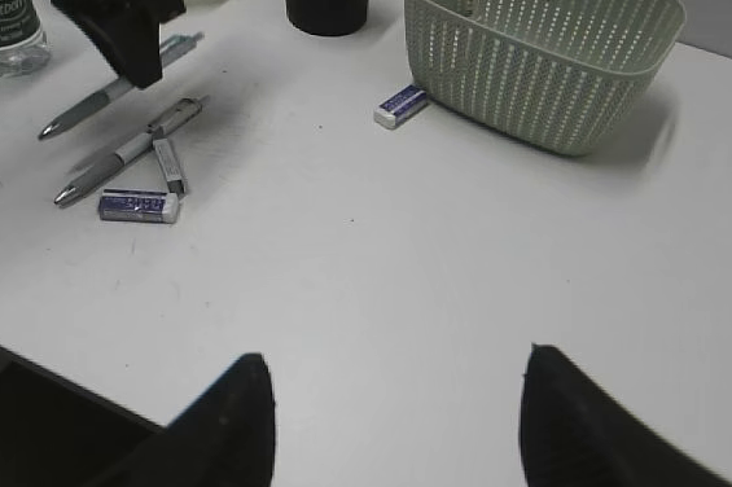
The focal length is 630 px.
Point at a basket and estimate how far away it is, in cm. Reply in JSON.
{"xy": [543, 58], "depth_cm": 44.8}
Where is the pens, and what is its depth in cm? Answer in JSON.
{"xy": [130, 152], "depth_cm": 46.2}
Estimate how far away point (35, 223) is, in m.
0.43
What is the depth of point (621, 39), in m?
0.55
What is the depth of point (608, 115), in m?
0.47
